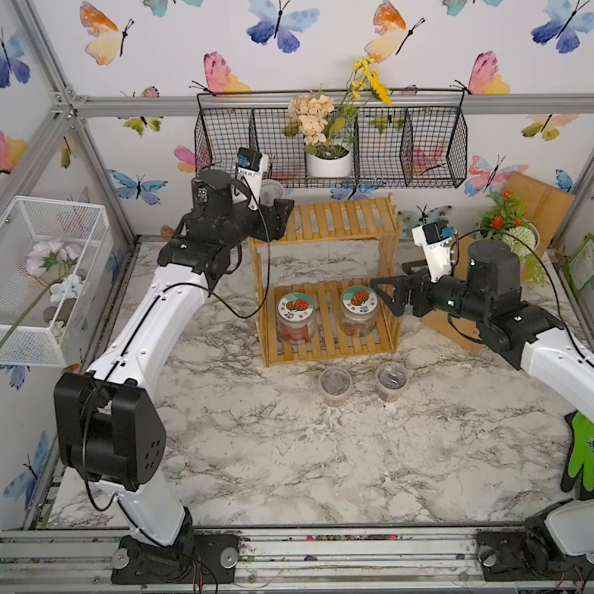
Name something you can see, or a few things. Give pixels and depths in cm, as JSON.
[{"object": "pink artificial flower stem", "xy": [50, 261], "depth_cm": 75.9}, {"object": "aluminium base rail", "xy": [417, 559], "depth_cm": 76.2}, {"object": "white pot with flowers", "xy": [324, 126], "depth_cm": 84.4}, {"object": "small green framed sign", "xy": [583, 267], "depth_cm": 115.1}]
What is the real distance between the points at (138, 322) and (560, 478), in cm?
79.9
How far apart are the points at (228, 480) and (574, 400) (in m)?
0.61
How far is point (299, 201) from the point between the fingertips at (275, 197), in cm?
4.4
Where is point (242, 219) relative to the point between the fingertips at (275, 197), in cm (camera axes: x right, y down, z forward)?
-3.9, 5.7, -12.0
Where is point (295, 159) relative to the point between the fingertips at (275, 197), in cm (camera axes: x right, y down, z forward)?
3.1, -10.0, 10.7
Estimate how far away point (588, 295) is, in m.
1.15
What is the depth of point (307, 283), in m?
1.14
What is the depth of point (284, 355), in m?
0.98
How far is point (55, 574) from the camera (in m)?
0.74
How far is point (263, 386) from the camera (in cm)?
96.1
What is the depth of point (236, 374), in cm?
97.7
